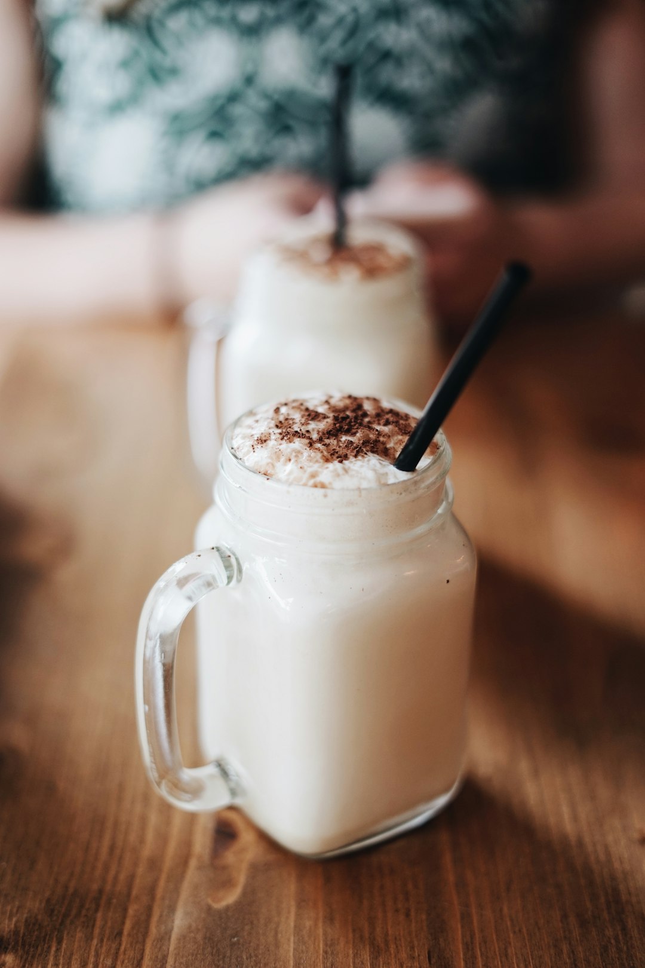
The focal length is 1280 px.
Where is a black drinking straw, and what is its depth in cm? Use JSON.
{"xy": [464, 363], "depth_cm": 37.4}
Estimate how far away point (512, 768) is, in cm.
44.6
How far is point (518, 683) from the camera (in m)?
0.482
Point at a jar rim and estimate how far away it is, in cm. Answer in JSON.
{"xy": [345, 494], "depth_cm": 37.7}
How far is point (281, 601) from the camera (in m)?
0.386
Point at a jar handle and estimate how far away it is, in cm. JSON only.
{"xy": [162, 682], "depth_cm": 39.6}
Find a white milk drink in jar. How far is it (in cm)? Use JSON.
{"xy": [319, 631], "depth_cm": 38.3}
